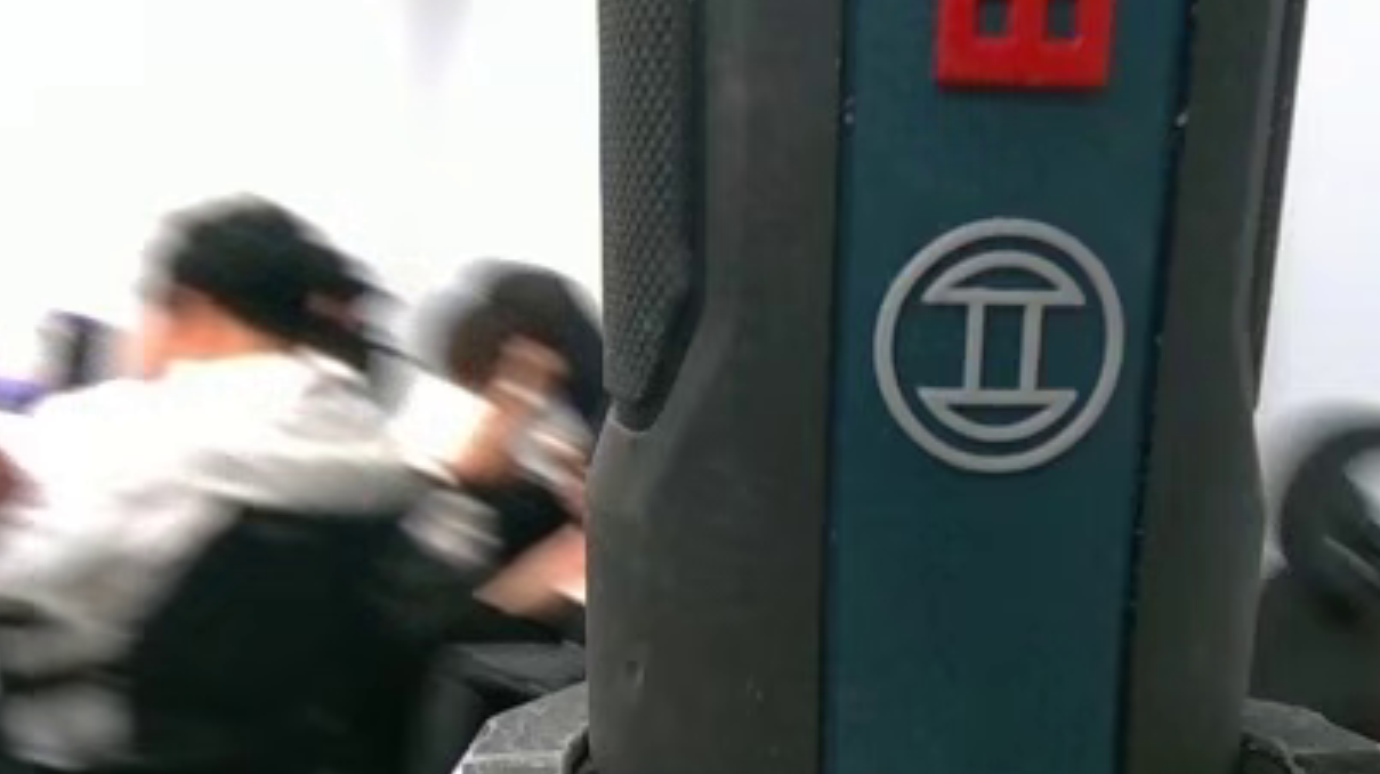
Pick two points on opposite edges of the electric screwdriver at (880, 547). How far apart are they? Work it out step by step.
True size ≈ 3.5 cm
Opposite edges: (589, 544), (1257, 553)
Size in the image = √((1257 − 589)² + (553 − 544)²) = 668 px
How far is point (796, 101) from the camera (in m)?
0.060
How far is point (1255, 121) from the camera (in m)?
0.062
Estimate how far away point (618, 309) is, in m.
0.067
